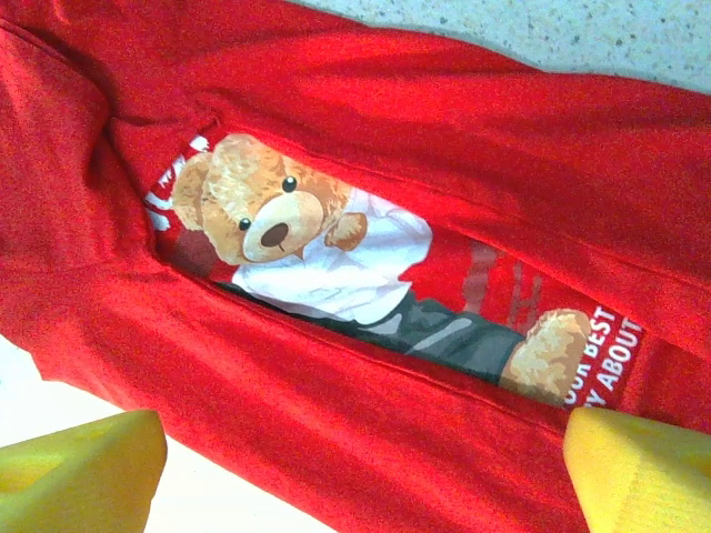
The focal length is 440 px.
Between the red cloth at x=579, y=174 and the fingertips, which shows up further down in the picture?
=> The fingertips.
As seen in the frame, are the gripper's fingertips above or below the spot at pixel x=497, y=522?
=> Above.
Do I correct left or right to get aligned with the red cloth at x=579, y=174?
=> Right.
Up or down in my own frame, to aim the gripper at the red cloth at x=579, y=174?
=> Up.
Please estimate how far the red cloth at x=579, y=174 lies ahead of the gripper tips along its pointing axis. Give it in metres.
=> 0.144 m.
